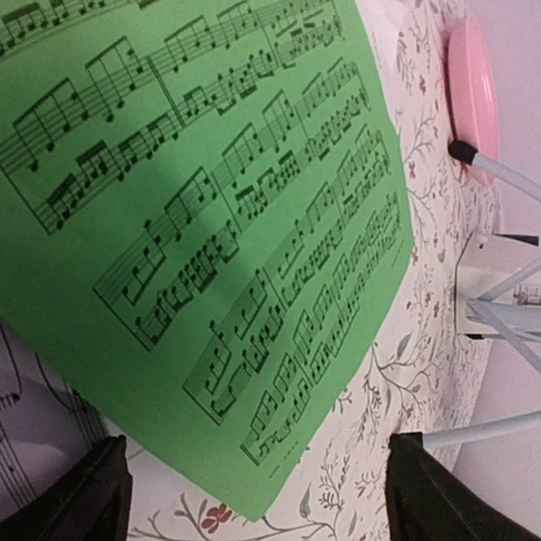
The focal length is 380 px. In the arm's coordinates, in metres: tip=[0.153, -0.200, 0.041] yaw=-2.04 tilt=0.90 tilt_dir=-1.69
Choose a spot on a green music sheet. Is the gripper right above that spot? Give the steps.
Green music sheet: pixel (163, 180)
Spot straight below the gripper: (181, 417)
Offset right in the image ~ -0.001 m
Offset up in the image ~ 0.072 m
Image right, in the arm's axes = (cos(yaw), sin(yaw)) = (cos(-2.04), sin(-2.04)) = (-0.452, -0.892)
Image up, in the arm's axes = (-sin(yaw), cos(yaw)) = (0.892, -0.452)
Move = offset right * image right + offset up * image up = -0.001 * (-0.452, -0.892) + 0.072 * (0.892, -0.452) = (0.065, -0.032) m
Target = tip + move = (0.153, -0.200) + (0.065, -0.032) = (0.218, -0.232) m
Distance to move = sqrt(0.065**2 + (-0.032)**2) = 0.072 m
Lined up (within 0.02 m)? 0.072 >= 0.02, so no
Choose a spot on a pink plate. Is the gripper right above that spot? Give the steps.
Pink plate: pixel (467, 107)
Spot straight below the gripper: (181, 417)
Offset right in the image ~ 0.303 m
Offset up in the image ~ 0.158 m
Image right, in the arm's axes = (cos(yaw), sin(yaw)) = (cos(-2.04), sin(-2.04)) = (-0.452, -0.892)
Image up, in the arm's axes = (-sin(yaw), cos(yaw)) = (0.892, -0.452)
Move = offset right * image right + offset up * image up = 0.303 * (-0.452, -0.892) + 0.158 * (0.892, -0.452) = (0.004, -0.342) m
Target = tip + move = (0.153, -0.200) + (0.004, -0.342) = (0.157, -0.542) m
Distance to move = sqrt(0.004**2 + (-0.342)**2) = 0.342 m
Lined up (within 0.02 m)? 0.342 >= 0.02, so no
